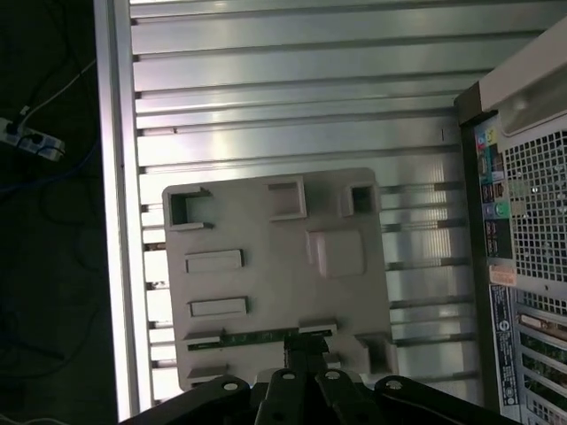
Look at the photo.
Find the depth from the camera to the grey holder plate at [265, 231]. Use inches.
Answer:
13.9 inches
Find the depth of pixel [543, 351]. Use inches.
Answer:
12.0 inches
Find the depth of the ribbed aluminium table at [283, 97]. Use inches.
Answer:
14.5 inches
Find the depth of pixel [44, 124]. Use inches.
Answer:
46.4 inches
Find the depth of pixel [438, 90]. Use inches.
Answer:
14.6 inches
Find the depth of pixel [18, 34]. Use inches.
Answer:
47.0 inches
